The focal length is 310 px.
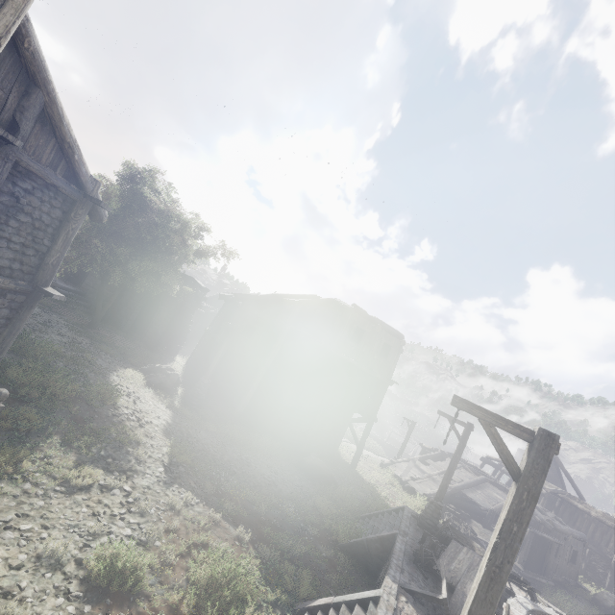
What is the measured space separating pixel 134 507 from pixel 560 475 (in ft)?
153

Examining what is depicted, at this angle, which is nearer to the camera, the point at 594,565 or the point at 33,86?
the point at 33,86

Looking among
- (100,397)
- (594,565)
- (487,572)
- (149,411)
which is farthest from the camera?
(594,565)

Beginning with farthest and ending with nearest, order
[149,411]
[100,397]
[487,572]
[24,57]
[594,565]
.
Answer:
[594,565], [149,411], [100,397], [24,57], [487,572]

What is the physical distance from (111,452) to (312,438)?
1284cm

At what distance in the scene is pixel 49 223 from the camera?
8258 mm

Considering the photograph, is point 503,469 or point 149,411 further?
point 503,469

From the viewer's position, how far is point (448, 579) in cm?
895

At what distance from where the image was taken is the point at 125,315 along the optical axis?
26.0m

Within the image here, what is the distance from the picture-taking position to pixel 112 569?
6.11 metres

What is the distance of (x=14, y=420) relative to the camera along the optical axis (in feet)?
27.7

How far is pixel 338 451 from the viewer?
24062 millimetres

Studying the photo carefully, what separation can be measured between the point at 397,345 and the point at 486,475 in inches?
685

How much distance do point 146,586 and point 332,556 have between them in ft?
21.8

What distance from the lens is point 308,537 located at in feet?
35.8

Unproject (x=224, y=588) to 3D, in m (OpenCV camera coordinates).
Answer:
(-1.79, 6.06, 6.63)

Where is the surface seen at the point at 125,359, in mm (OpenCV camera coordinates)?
(-10632, 3058, 17953)

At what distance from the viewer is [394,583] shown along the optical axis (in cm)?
772

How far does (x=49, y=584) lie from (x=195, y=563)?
3003mm

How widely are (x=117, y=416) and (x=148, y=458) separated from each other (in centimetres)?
217

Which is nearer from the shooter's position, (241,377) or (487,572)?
(487,572)

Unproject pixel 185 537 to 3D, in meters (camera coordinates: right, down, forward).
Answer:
(-3.17, 6.01, 8.02)

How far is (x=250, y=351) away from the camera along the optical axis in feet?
68.2
